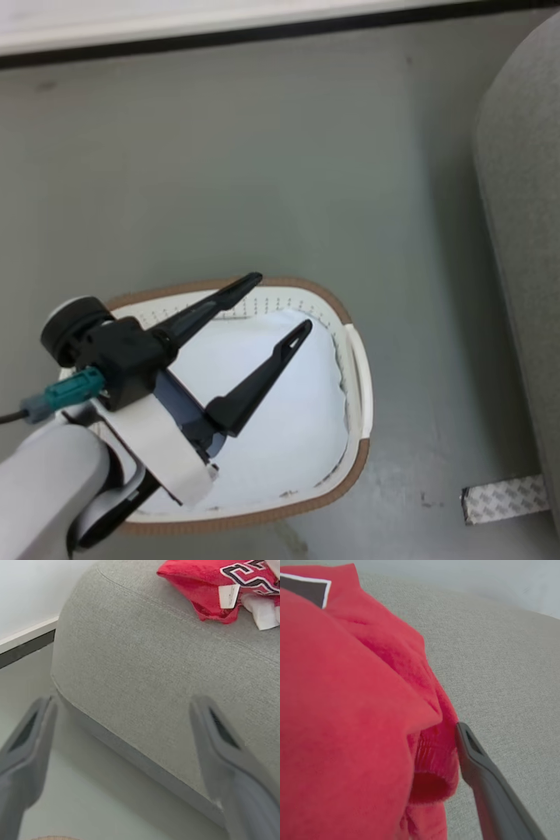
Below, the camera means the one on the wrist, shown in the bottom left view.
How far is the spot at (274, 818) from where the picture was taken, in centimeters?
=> 6.7
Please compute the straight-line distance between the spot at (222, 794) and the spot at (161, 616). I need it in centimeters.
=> 35.7
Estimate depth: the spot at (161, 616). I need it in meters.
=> 0.416
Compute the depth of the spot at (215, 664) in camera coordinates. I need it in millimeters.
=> 397
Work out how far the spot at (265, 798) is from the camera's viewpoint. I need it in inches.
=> 2.8
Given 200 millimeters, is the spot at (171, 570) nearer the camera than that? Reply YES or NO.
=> NO
